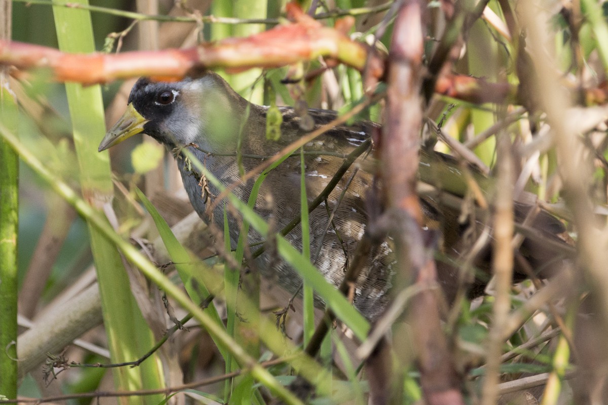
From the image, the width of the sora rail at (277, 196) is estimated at 0.074 metres.
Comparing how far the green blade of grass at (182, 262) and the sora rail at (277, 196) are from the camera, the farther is the sora rail.
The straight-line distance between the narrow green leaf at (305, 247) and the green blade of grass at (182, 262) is 0.058 metres.
